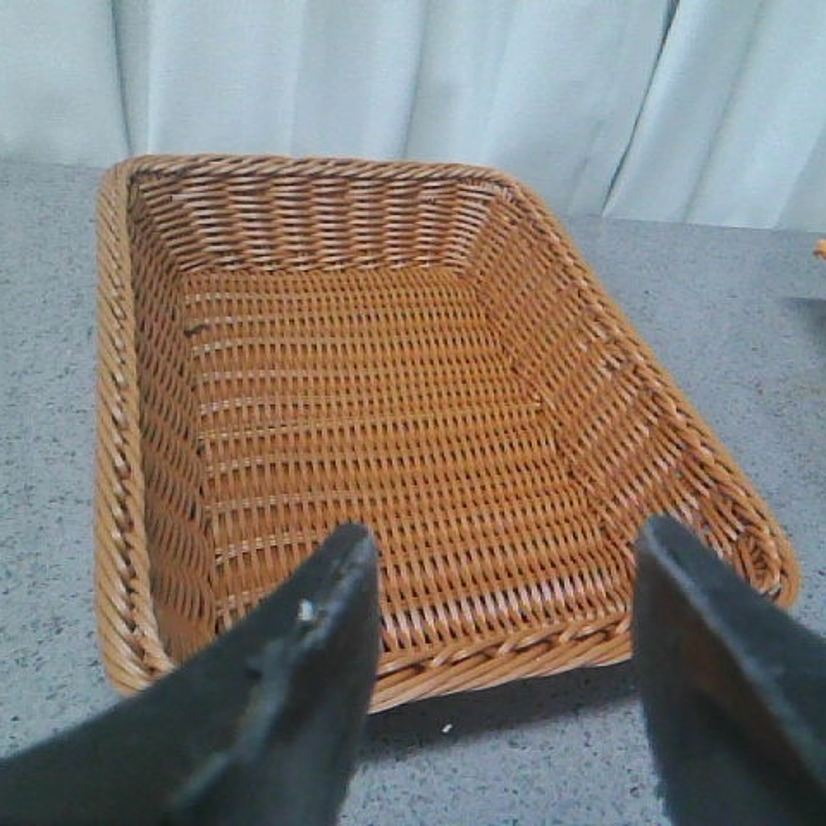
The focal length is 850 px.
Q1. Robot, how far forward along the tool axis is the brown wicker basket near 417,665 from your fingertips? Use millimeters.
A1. Roughly 109 mm

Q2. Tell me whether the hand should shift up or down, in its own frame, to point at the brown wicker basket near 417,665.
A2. Down

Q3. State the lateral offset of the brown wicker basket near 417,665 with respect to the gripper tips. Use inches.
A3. Left: 1.0 in

